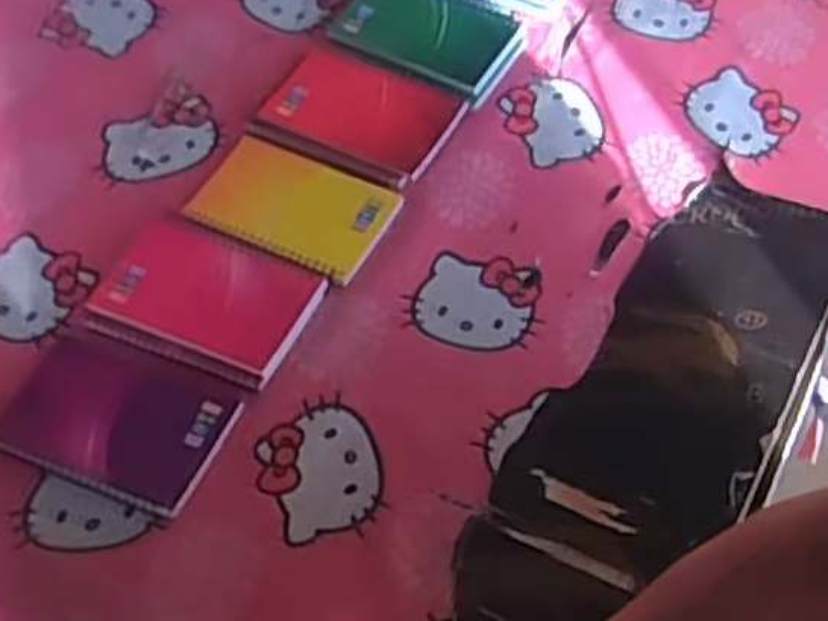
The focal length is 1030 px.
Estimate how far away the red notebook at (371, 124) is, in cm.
75.9
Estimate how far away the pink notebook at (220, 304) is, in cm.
67.3
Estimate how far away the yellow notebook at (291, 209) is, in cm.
71.5
